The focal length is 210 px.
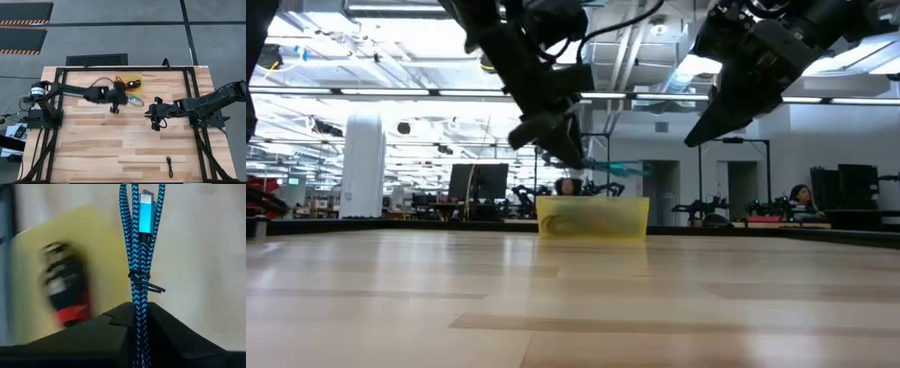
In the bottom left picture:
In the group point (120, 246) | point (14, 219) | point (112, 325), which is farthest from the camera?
point (14, 219)

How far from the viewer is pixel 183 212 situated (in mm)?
213

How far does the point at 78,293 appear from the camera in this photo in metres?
0.217

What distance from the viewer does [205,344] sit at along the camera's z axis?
0.063 metres

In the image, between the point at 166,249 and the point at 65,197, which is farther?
the point at 65,197

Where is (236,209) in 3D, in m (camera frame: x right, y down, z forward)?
(0.103, -0.061, 0.187)

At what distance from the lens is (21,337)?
23.8 cm

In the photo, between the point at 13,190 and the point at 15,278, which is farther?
the point at 13,190

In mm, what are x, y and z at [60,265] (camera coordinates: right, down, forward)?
(-69, -12, 227)

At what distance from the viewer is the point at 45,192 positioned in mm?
334

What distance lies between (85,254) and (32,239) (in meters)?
0.066

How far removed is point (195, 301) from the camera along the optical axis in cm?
20.0

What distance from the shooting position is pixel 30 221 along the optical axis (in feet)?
1.146

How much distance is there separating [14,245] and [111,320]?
0.216 meters

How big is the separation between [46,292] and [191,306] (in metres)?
0.150

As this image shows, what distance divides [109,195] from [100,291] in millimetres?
125

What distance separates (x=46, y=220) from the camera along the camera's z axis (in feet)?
1.074

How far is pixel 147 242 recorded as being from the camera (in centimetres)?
10.2

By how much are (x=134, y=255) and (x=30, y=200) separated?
0.328 meters

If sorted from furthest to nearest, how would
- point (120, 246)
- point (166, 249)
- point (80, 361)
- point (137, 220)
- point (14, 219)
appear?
point (14, 219)
point (120, 246)
point (166, 249)
point (137, 220)
point (80, 361)

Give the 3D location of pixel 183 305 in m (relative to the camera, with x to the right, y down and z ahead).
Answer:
(0.060, 0.029, 0.205)

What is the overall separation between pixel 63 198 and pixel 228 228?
23.4cm

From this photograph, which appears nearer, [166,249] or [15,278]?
[166,249]
